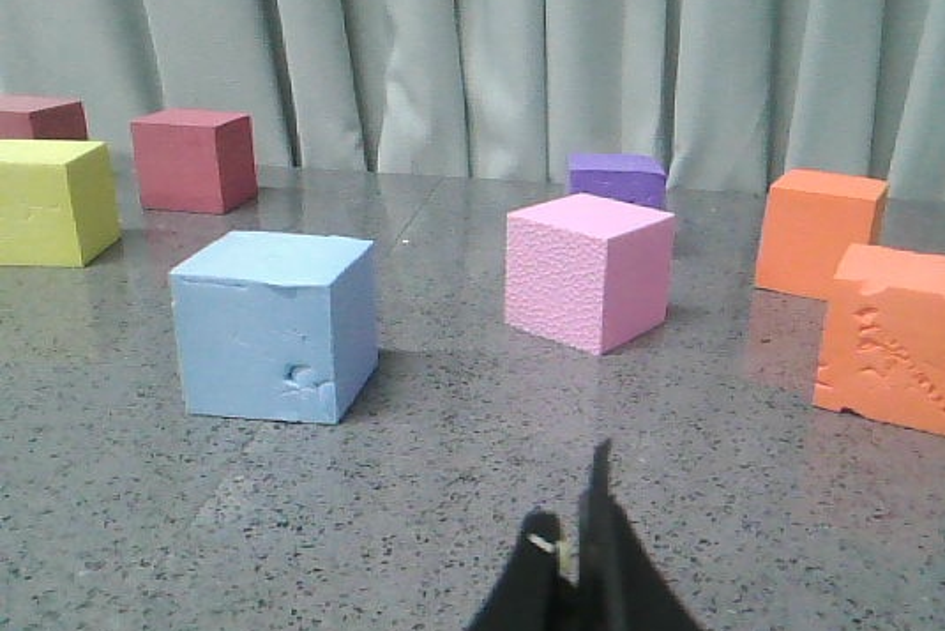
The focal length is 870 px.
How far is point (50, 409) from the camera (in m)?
0.348
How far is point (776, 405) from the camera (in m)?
0.378
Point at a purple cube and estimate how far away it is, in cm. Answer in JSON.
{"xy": [626, 177], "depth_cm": 53.8}
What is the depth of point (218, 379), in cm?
34.2
